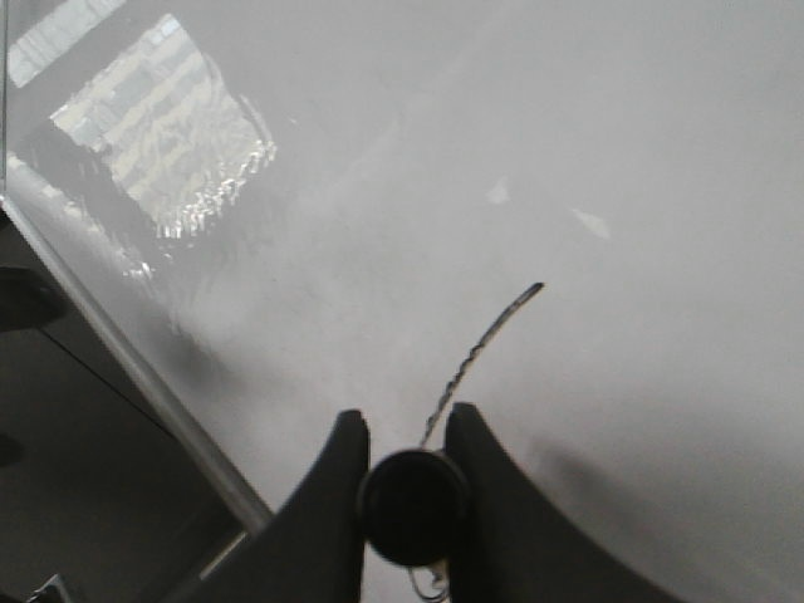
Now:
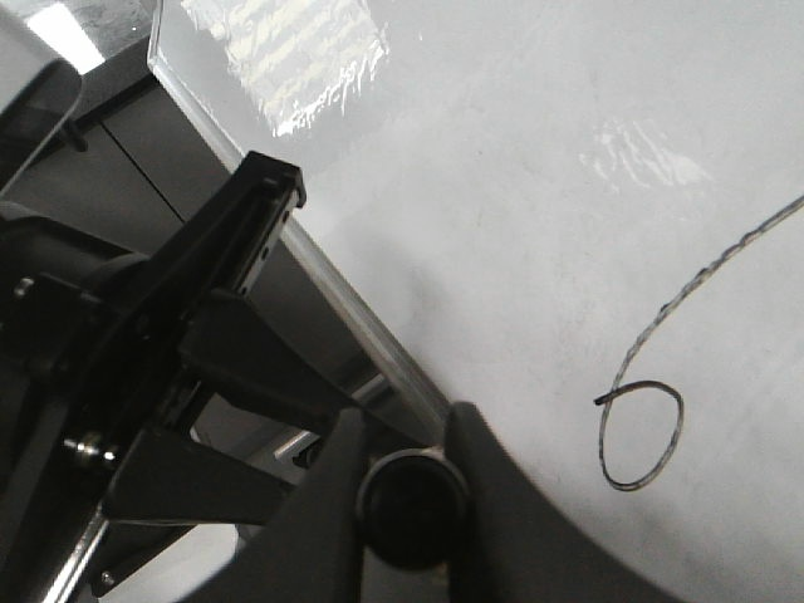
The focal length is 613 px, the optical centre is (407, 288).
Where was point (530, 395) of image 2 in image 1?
hidden
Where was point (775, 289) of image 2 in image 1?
[505, 386]
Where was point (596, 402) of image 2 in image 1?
hidden
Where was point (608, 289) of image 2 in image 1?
[388, 396]
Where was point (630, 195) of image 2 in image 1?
[390, 307]
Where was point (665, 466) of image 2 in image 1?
hidden
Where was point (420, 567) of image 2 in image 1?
on the gripper
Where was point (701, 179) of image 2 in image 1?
[437, 289]
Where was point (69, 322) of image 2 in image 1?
out of view
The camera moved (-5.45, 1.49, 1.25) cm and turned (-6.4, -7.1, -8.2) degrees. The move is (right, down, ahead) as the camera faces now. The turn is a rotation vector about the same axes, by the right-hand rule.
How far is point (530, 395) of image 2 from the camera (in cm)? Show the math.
Match in image 1: hidden, so can't triangulate
Depth by eye ≈ 25.1 cm
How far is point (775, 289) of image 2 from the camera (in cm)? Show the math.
Match in image 1: (505, 386)
Lens distortion: small
Corrected for the turn = (505, 386) rotated by (6.4, 7.1, 8.2) degrees = (572, 337)
Parallax in x = 572 − 775 = -203 px
Pixels from centre = 572 − 407 = 165 px
Depth = (focal length × move right − pixels from centre × move ahead) / parallax = (613 × (-5.45) − 165 × 1.25) / (-203) = (-3340.85 − 206.25) / (-203) = -3547.1 / (-203) = 17.5 cm
